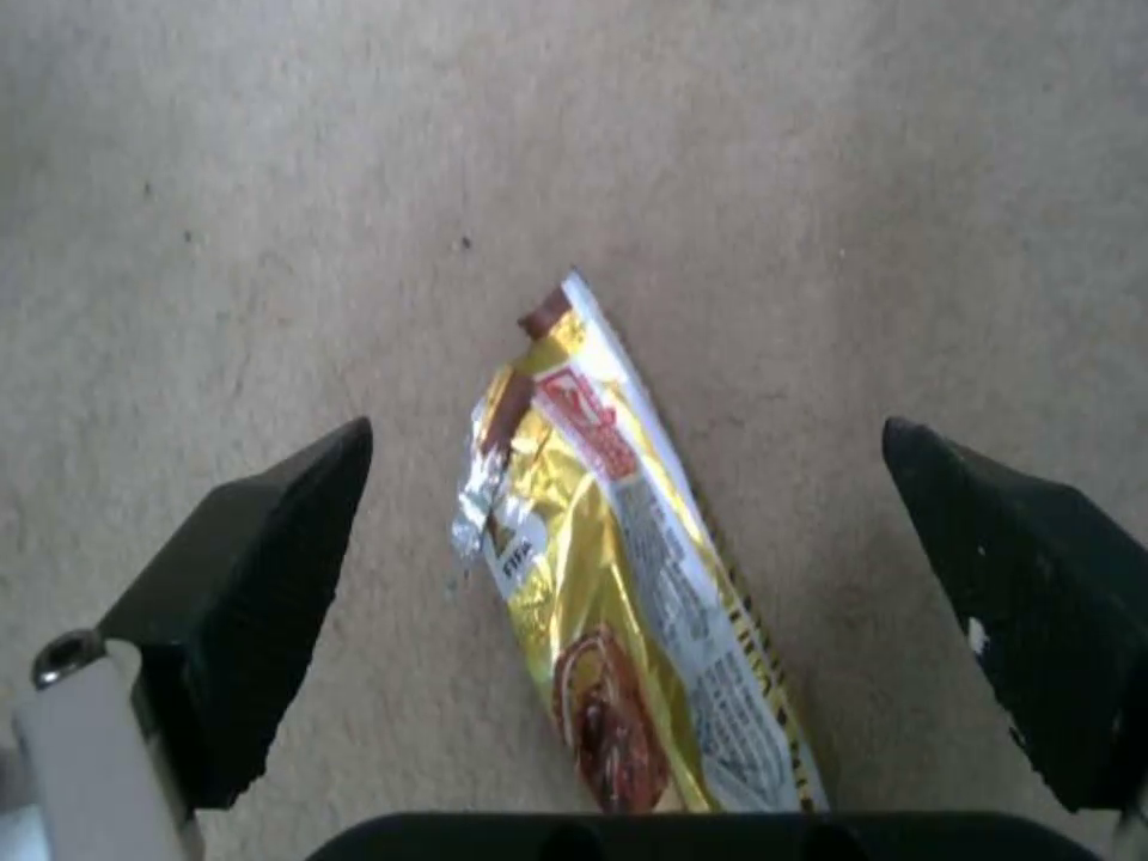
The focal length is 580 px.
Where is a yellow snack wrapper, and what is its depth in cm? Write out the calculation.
Position in the image: (622, 561)
Edges: (515, 631), (711, 535)
Size in pixels = √((711 − 515)² + (631 − 535)²) = 218 px
True size ≈ 6.1 cm
Depth = focal length × true size ÷ size in pixels = 580 × 6.1 ÷ 218 = 16.2 cm
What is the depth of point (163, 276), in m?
0.194
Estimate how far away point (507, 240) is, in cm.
19.6
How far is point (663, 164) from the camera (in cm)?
20.2
